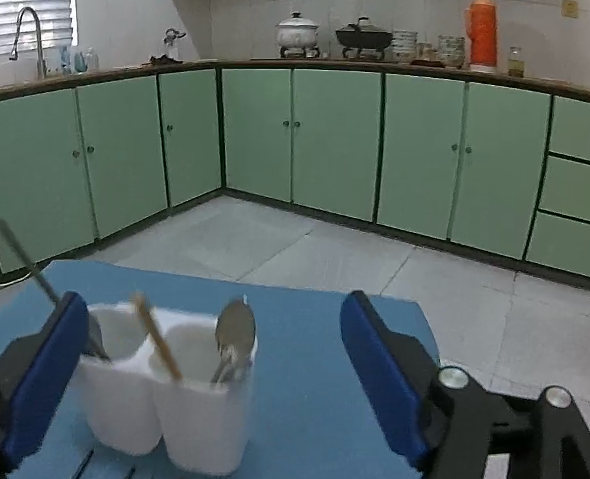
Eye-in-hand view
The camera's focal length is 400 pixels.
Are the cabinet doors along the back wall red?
No, the cabinet doors are green.
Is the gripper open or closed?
The gripper is open.
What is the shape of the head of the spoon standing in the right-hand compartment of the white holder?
The head of the spoon is oval.
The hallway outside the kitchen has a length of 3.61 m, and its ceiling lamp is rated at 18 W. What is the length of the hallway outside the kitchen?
The hallway outside the kitchen is 3.61 m long.
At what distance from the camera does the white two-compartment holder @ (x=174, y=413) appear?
26 centimeters
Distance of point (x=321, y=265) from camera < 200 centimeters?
yes
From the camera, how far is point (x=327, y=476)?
30 centimeters
